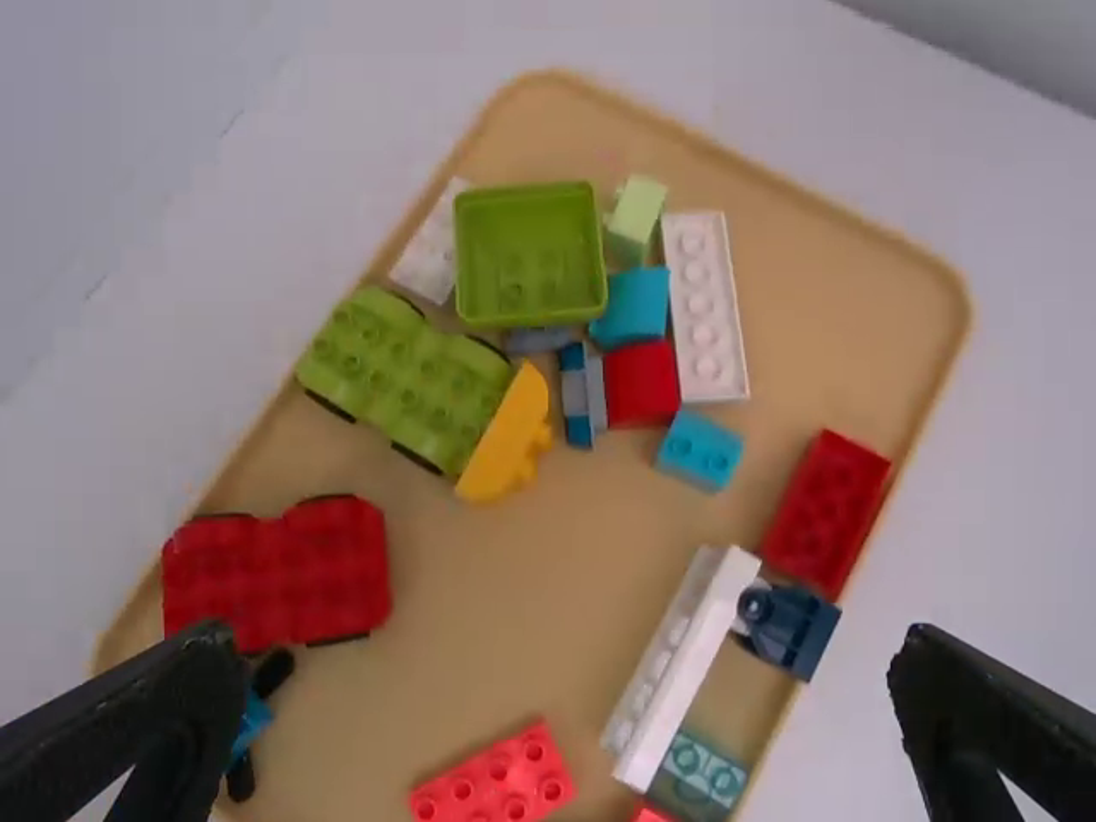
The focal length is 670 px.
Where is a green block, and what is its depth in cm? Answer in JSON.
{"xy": [531, 264], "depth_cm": 31.5}
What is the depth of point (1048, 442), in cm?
31.4
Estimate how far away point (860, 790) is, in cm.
28.0
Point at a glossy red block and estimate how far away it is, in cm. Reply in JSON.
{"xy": [831, 500], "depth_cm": 28.4}
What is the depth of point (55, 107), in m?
0.366
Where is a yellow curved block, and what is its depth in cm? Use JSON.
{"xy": [519, 432], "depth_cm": 28.4}
